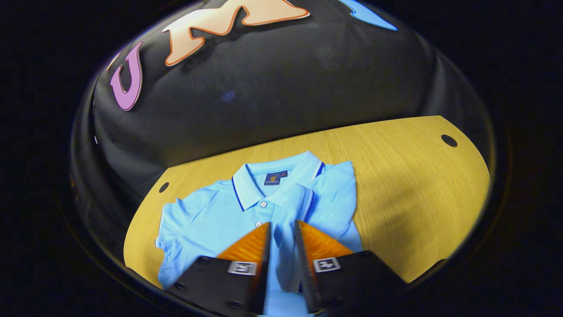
camera depth of the shirt at <206, 220>: 19.2 cm
point <190, 182>-the sleeve at <292, 207> closer to camera: The sleeve at <292, 207>
point <277, 78> z distance from camera: 23.9 cm
closest between point <392, 162> and point <273, 109>: Point <392, 162>
